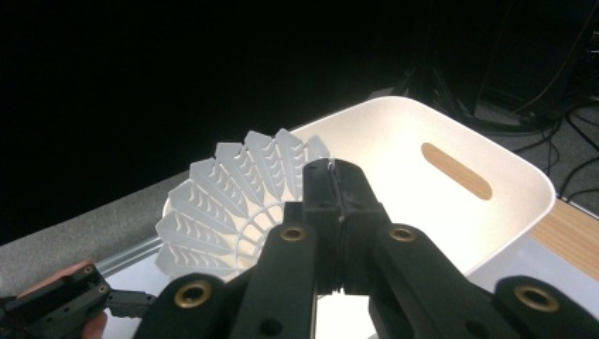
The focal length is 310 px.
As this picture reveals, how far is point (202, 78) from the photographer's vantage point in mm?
1099

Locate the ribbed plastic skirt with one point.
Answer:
(226, 208)

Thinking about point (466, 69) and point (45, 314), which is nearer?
point (45, 314)

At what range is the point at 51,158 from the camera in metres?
1.029

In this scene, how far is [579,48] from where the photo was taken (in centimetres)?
104.6

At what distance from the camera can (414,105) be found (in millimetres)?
304

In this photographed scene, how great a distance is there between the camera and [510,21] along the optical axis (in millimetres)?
1118

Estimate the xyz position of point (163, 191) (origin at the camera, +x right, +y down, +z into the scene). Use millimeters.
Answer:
(-598, 95, 1358)

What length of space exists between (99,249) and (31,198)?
0.289m

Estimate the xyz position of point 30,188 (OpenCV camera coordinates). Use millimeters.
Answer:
(-924, 64, 1051)

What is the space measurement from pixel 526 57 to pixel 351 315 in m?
1.317

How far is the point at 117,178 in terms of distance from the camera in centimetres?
117.8

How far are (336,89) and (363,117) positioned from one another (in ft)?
3.698

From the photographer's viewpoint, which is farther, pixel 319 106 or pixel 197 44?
pixel 319 106

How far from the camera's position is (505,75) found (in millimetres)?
1264

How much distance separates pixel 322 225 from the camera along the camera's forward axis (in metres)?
0.080

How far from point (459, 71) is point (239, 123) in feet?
3.140

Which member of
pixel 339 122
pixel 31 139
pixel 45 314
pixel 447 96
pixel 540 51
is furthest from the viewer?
pixel 447 96
